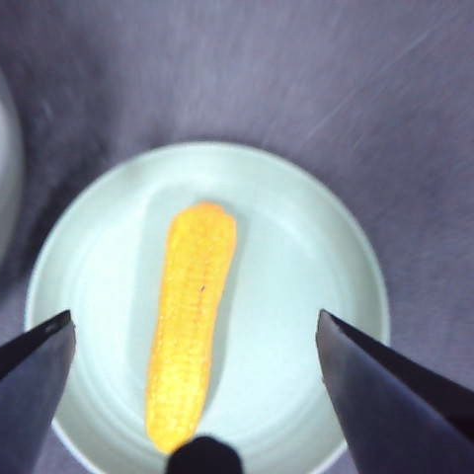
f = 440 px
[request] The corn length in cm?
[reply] 13.7 centimeters
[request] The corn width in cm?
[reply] 3.2 centimeters
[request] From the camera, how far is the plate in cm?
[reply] 27.6 centimeters
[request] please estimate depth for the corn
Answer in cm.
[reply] 23.7 centimeters
